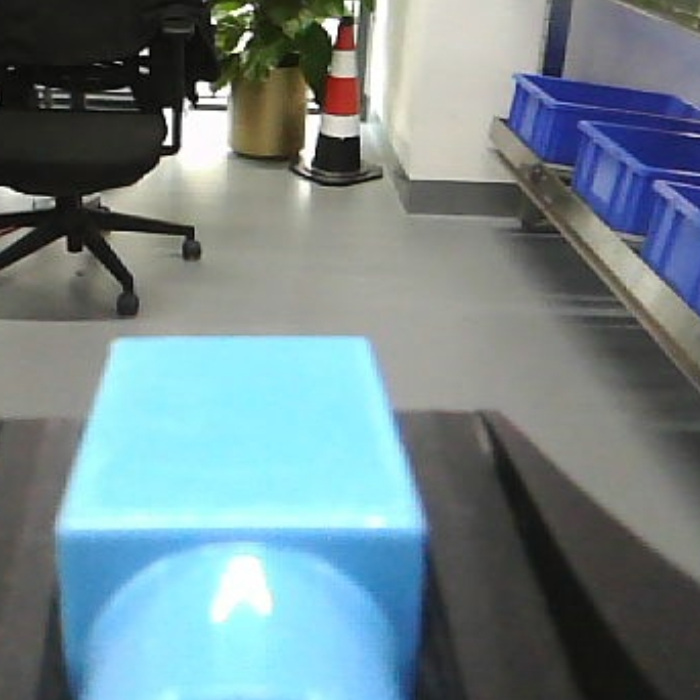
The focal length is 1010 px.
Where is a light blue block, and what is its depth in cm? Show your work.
Location: (240, 527)
Endpoints: (58, 537), (424, 537)
Apparent size = 424 - 58 = 366 px
Real size ~ 2.8 cm
Depth = focal length * real size / apparent size = 1010 * 2.8 / 366 = 7.7 cm
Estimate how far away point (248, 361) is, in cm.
10.0
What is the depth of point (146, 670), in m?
0.070
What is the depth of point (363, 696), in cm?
7.1
